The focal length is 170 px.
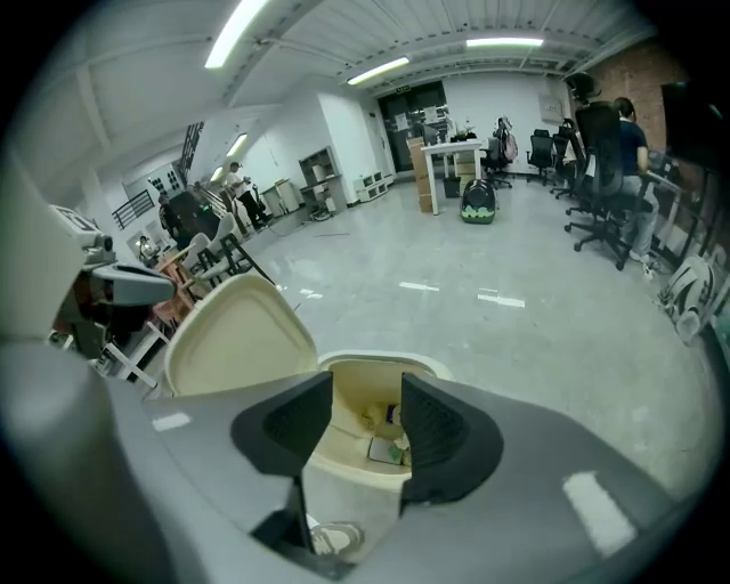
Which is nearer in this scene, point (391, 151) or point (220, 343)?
point (220, 343)

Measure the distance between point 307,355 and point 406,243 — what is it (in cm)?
138.8

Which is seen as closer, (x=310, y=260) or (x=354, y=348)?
(x=354, y=348)

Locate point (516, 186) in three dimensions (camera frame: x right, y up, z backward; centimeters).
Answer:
(276.7, 192.8, -232.3)

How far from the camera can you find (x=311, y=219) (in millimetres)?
3431

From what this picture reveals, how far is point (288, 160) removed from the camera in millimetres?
3252

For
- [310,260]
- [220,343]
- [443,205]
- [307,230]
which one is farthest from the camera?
[307,230]

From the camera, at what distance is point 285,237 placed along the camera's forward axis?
2985 millimetres

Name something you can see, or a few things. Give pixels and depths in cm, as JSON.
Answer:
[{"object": "trash", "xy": [382, 444], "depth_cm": 44.4}]

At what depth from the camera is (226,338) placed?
0.166 metres

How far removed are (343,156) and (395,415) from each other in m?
3.928

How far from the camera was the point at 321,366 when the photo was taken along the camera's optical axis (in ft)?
1.040

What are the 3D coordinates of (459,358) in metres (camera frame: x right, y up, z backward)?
(0.370, -0.280, -0.623)

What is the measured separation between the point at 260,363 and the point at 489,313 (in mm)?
909

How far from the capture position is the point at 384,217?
2.253 metres

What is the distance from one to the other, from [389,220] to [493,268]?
4.779 ft

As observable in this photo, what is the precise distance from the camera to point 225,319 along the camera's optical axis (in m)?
0.165

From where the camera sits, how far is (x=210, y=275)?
42.84 inches
